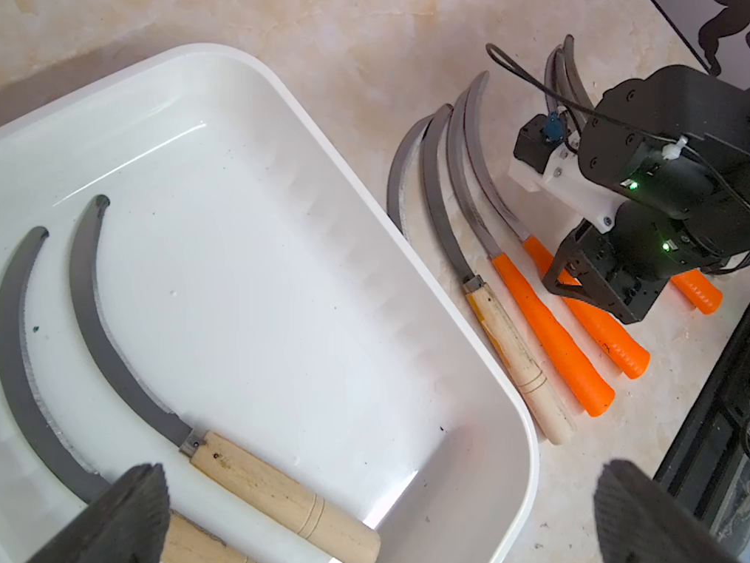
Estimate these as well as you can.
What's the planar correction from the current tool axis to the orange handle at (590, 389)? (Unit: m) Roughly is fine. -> It's 0.17 metres to the right and 0.22 metres down in the gripper's frame.
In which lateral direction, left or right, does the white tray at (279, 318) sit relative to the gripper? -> Left, judging by the image.
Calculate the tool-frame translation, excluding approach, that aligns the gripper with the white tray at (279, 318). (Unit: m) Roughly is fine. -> In the end effector's frame, pointing the fingers straight at the white tray at (279, 318) calls for a shift of 0.07 metres to the left and 0.13 metres down.
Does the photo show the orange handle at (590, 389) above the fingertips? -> Yes.
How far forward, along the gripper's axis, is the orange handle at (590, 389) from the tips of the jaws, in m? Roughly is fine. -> 0.24 metres more.
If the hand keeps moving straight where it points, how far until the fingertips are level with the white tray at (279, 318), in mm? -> I'd say 220 millimetres.
